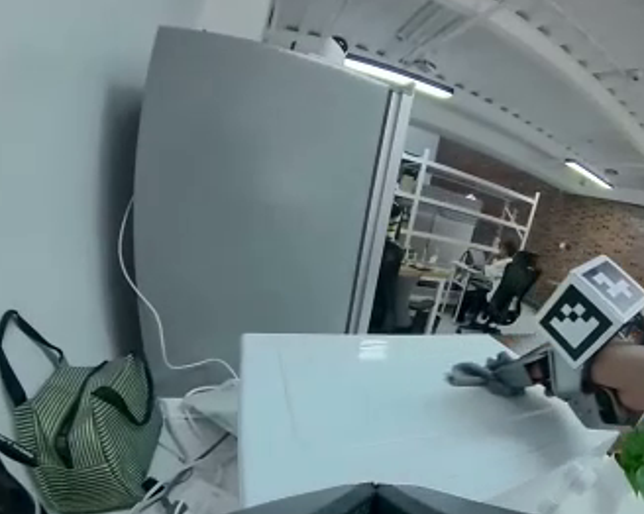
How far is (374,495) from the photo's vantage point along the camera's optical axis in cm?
7.9

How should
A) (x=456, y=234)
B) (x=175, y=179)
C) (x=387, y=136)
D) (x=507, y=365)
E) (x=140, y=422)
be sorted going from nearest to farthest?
1. (x=507, y=365)
2. (x=140, y=422)
3. (x=175, y=179)
4. (x=387, y=136)
5. (x=456, y=234)

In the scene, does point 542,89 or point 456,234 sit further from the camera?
point 456,234

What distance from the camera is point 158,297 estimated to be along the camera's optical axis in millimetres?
605

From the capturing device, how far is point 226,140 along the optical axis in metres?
0.605

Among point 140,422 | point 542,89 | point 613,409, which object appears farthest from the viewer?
point 542,89

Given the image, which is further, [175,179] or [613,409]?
[175,179]

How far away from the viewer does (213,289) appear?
0.644 meters

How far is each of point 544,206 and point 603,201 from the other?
3.077 ft

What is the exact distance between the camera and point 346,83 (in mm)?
659

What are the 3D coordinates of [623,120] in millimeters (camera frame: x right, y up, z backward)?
(2966, 1651, -2109)

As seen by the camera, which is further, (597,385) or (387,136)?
(387,136)

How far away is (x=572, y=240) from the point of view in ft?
11.653

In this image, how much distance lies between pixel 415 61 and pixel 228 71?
285.8cm

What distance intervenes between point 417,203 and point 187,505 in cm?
365.5

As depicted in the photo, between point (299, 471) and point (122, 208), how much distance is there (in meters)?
0.693

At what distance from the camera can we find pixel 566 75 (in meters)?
2.010

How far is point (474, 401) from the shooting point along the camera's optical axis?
0.269 m

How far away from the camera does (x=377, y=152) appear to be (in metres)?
0.720

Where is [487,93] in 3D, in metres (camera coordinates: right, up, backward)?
(1.677, 1.861, -2.814)

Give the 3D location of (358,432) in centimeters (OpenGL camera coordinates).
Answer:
(2.7, -14.8, -22.1)

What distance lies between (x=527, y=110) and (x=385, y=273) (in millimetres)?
2844

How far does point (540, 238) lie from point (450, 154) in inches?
78.80
